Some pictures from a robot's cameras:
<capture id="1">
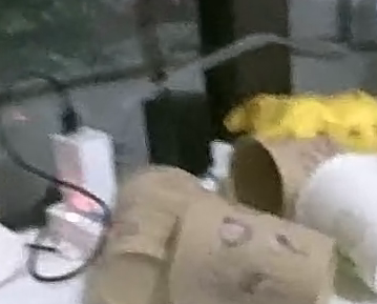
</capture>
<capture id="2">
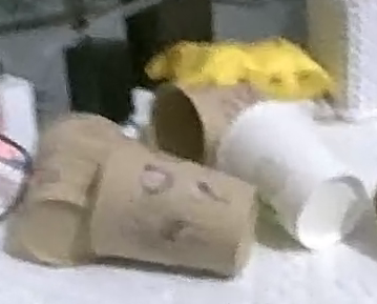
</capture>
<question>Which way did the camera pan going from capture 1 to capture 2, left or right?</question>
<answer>Right.</answer>
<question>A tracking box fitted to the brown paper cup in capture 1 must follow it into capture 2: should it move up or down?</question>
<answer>Up.</answer>
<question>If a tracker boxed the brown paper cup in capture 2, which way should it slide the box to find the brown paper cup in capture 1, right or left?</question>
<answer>Right.</answer>
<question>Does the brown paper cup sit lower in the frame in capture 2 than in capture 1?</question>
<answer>No.</answer>
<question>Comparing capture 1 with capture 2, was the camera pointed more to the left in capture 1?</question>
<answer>Yes.</answer>
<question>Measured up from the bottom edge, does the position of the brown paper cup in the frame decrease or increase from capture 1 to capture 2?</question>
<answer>Increase.</answer>
